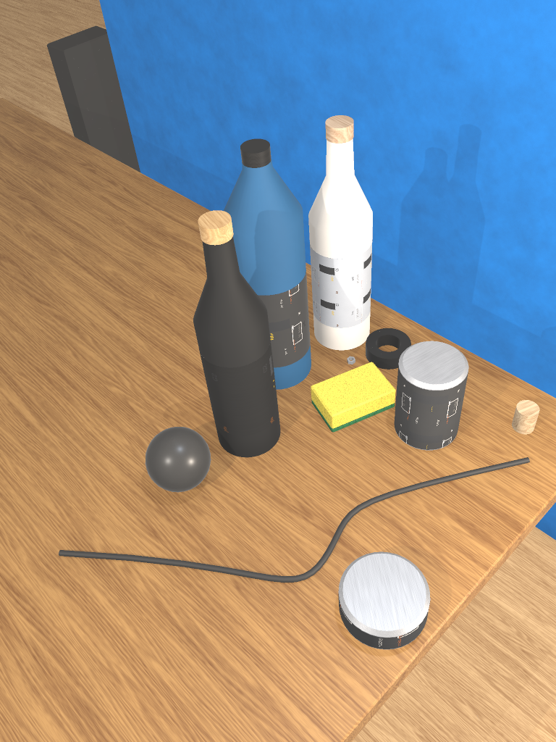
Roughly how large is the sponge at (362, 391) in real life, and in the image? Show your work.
Real span ≈ 9.3 cm
Endpoints: (317, 411), (388, 381)
Span in pixels = √((388 - 317)² + (411 - 381)²) = 77 px
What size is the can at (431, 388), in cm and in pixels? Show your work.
Real span ≈ 12.4 cm
Endpoints: (427, 449), (435, 341)
Span in pixels = √((435 - 427)² + (449 - 341)²) = 108 px
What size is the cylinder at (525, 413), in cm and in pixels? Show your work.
Real span ≈ 4.0 cm
Endpoints: (520, 433), (530, 400)
Span in pixels = √((530 - 520)² + (433 - 400)²) = 34 px
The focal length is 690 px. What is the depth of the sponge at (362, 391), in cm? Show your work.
Distance from the camera = focal length · real span / span in pixels = 690 · 9.3 / 77 = 83.3 cm
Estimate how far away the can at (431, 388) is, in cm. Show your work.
Distance from the camera = focal length · real span / span in pixels = 690 · 12.4 / 108 = 79.2 cm
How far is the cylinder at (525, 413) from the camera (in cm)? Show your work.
Distance from the camera = focal length · real span / span in pixels = 690 · 4.0 / 34 = 81.2 cm
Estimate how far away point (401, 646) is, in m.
0.63
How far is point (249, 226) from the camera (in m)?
0.71
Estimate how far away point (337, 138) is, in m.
0.73
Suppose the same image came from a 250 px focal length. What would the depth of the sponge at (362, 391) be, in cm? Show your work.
Distance from the camera = focal length · real span / span in pixels = 250 · 9.3 / 77 = 30.2 cm
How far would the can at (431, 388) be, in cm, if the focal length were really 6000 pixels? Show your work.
Distance from the camera = focal length · real span / span in pixels = 6000 · 12.4 / 108 = 688.9 cm
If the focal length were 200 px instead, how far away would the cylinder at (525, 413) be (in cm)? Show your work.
Distance from the camera = focal length · real span / span in pixels = 200 · 4.0 / 34 = 23.5 cm
